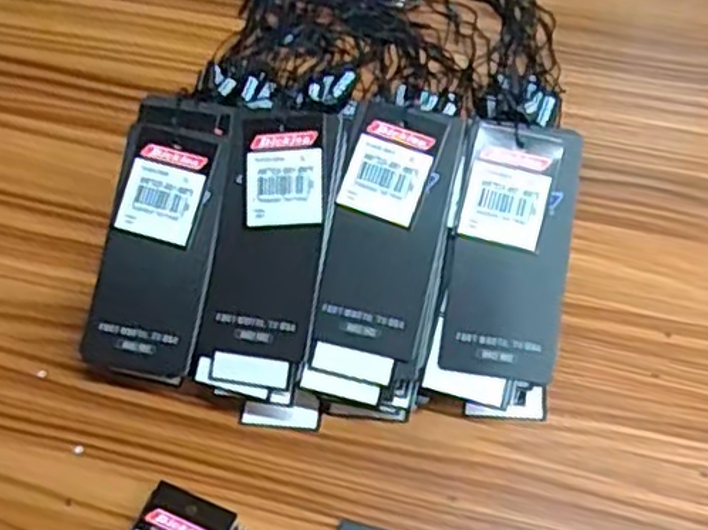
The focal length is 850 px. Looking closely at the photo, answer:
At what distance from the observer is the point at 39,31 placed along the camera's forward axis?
1.757 feet

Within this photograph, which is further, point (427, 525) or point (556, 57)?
point (556, 57)

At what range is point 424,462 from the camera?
0.375m

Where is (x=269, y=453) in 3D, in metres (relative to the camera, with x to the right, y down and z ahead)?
(-0.038, 0.085, 0.382)

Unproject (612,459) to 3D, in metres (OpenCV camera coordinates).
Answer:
(0.112, 0.084, 0.364)

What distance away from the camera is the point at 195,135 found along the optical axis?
388 mm

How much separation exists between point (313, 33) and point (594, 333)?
9.57 inches

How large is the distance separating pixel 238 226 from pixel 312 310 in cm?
5.1

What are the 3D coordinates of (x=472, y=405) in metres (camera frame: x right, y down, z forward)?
(0.054, 0.063, 0.382)

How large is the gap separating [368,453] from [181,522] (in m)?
0.085

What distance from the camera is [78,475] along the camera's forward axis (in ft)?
1.256

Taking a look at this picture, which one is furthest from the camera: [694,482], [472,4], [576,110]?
[472,4]

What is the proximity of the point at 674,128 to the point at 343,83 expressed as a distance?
0.181 meters

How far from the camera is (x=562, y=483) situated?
361 mm

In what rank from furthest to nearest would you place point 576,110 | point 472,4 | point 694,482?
1. point 472,4
2. point 576,110
3. point 694,482

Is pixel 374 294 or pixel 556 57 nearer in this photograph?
pixel 374 294

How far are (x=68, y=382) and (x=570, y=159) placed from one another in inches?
9.90

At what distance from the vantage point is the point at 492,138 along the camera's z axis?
36.8 centimetres

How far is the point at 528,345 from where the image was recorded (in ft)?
1.180

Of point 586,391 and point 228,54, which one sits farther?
point 228,54

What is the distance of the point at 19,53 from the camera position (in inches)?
20.95

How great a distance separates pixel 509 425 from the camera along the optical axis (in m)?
0.377

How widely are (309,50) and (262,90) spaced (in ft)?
0.164
